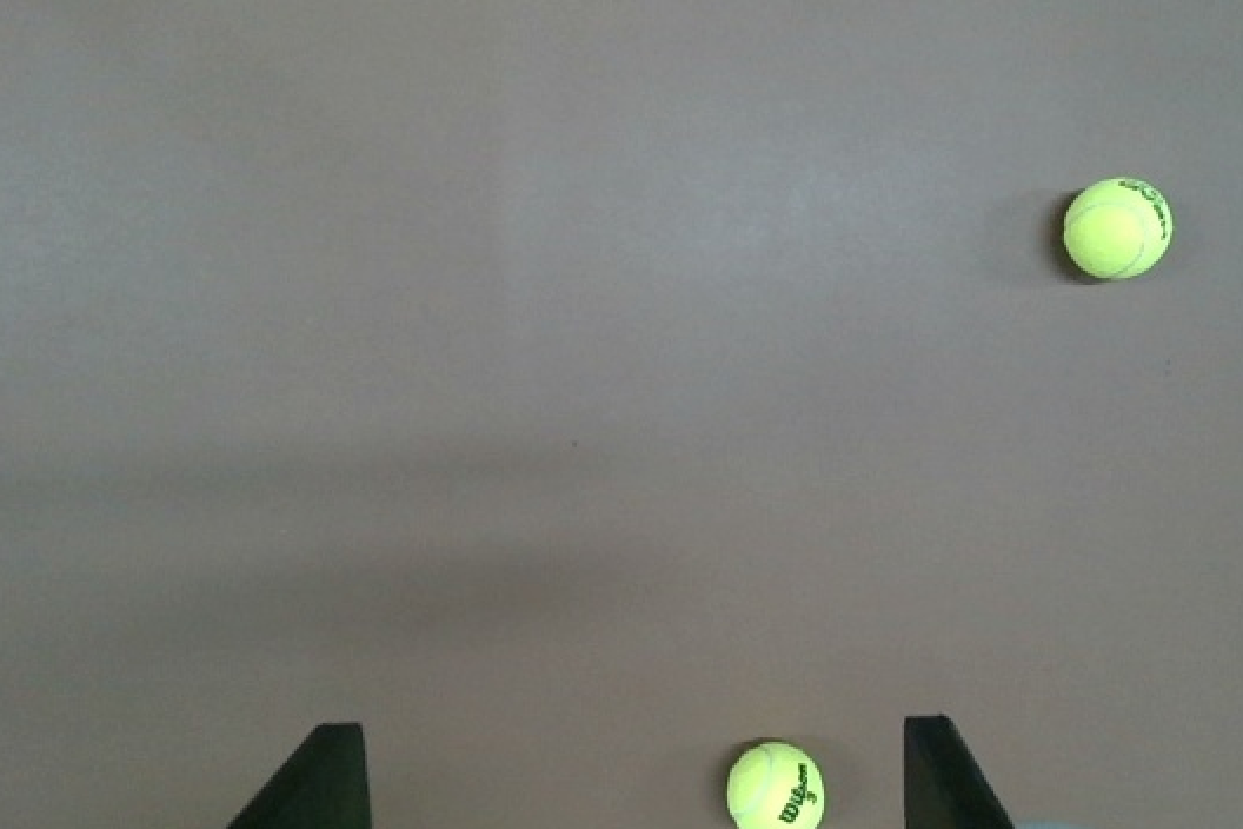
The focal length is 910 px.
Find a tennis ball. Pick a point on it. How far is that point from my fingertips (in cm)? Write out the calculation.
Where the fingertips would meet: at (637, 731), depth ≈ 16.4 cm
Tennis ball: at (773, 783), depth ≈ 61.6 cm
Ahead = object depth - fingertip depth = 61.6 - 16.4 = 45.2 cm
Right of the fingertips ≈ 6.2 cm
Down from the fingertips ≈ 20.1 cm
Distance = √(ahead² + right² + down²) = √(45.2² + 6.2² + 20.1²) = 49.9 cm
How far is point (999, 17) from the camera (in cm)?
61.9
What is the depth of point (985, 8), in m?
0.62
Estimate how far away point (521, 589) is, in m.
0.64
